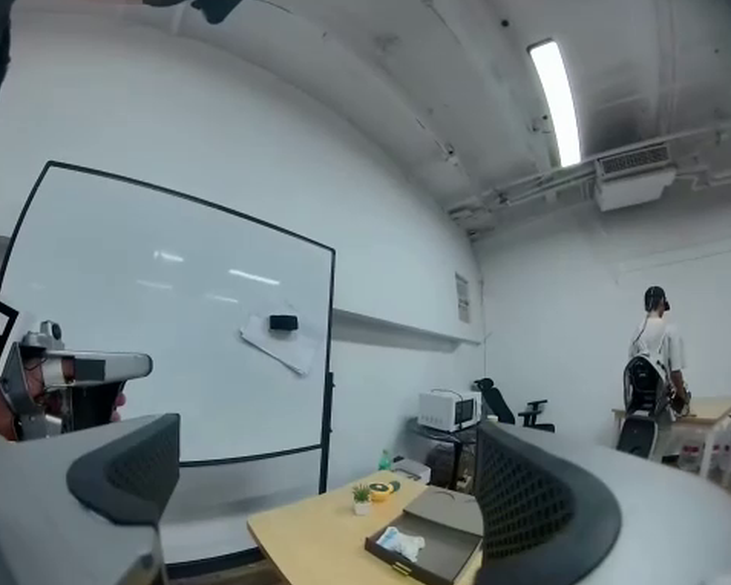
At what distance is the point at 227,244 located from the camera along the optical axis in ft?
2.40

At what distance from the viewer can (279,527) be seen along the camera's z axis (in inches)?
16.32

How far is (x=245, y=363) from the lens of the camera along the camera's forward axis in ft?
2.28

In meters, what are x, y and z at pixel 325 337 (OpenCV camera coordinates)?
(-0.168, 0.193, 0.969)

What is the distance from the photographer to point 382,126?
1.91 meters

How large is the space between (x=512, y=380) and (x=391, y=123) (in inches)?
124.41

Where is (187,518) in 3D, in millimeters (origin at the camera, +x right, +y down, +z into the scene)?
(-757, 1015, 557)

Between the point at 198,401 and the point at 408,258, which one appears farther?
the point at 408,258

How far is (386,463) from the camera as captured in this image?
1055mm

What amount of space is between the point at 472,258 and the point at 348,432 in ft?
9.66

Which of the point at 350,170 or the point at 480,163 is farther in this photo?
the point at 480,163

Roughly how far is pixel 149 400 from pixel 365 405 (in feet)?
4.29

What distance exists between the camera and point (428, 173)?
2.44 m

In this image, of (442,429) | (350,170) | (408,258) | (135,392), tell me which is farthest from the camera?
(408,258)

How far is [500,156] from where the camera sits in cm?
232.5

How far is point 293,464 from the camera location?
1020 mm

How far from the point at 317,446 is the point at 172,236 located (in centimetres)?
98.1

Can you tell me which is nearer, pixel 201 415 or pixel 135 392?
pixel 135 392

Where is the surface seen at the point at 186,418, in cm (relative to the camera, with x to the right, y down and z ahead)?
(-53.5, 38.1, 50.9)

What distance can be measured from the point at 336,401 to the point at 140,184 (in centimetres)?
144.1

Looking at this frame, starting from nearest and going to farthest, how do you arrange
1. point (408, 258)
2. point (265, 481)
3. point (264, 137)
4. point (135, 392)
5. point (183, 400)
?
point (135, 392), point (183, 400), point (265, 481), point (264, 137), point (408, 258)

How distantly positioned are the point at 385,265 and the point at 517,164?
86.82 inches

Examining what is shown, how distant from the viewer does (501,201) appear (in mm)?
2385
